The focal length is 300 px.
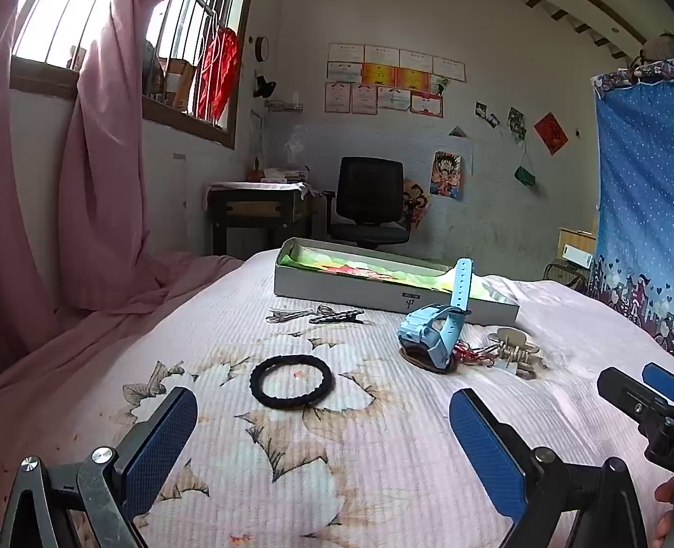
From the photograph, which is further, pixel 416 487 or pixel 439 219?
pixel 439 219

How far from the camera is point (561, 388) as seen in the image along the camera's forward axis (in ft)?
0.731

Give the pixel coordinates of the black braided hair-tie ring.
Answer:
[290,383]

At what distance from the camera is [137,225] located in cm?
57.0

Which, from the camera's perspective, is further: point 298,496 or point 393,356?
point 393,356

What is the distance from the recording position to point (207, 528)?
10.1 cm

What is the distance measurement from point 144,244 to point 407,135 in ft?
6.927

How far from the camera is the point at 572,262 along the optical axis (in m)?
1.439

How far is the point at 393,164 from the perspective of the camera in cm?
203.8

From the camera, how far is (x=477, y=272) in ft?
7.931

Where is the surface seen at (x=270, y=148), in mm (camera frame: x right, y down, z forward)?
(-501, -972, 2165)

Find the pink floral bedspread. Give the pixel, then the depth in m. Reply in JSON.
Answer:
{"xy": [329, 503], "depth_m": 0.121}

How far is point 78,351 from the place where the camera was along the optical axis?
1.187 feet

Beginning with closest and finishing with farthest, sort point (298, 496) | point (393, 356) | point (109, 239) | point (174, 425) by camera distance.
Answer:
point (174, 425), point (298, 496), point (393, 356), point (109, 239)

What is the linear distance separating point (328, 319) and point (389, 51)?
2596 millimetres

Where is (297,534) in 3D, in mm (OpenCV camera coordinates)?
(-18, 125, 106)

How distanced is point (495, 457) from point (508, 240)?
272.3 cm

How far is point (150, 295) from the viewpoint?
0.633 metres

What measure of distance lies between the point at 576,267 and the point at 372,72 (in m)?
2.030
